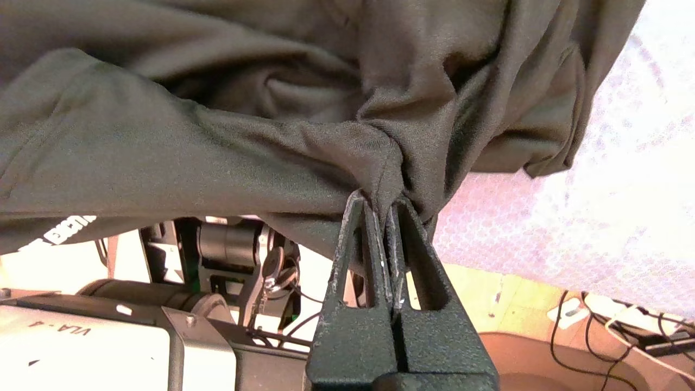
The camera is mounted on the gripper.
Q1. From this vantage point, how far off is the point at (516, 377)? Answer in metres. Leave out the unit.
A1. 0.905

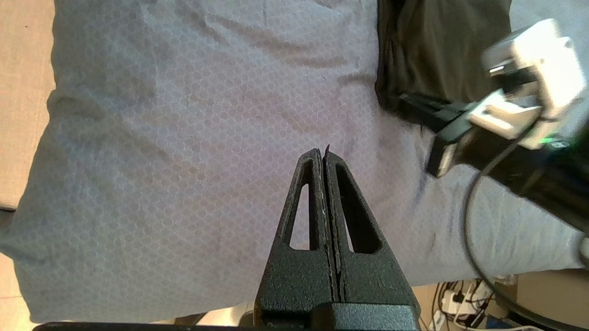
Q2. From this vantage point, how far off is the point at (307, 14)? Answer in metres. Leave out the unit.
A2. 0.286

